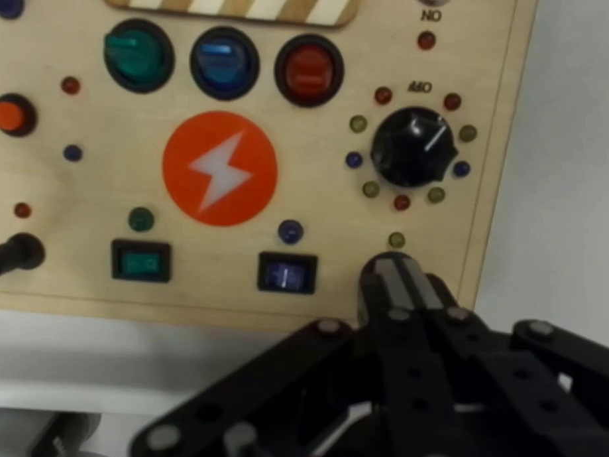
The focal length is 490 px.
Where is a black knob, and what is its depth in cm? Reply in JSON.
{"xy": [414, 147], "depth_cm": 14.6}
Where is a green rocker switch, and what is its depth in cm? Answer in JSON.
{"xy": [140, 262], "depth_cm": 17.4}
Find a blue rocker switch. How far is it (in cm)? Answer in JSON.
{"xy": [287, 274], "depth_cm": 17.4}
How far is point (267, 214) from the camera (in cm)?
17.0
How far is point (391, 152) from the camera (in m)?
0.15
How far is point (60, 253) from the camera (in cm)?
17.7
